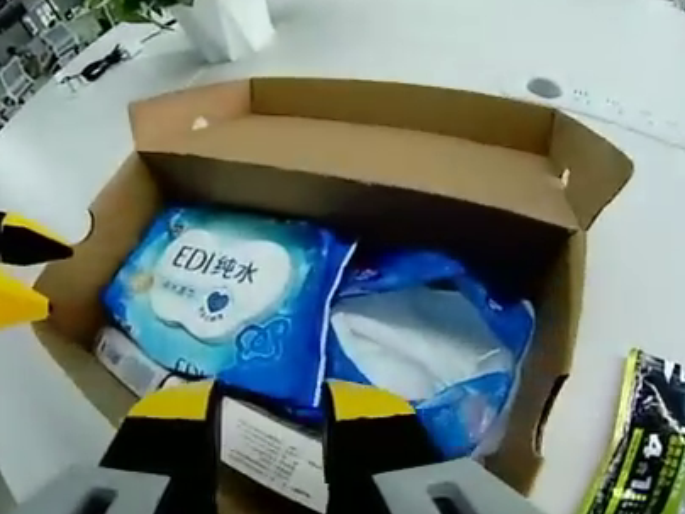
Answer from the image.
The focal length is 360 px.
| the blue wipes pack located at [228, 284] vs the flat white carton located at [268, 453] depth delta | 8 cm |
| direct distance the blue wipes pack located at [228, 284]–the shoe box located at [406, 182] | 12 cm |
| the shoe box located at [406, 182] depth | 17 cm |
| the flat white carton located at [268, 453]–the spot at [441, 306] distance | 10 cm |
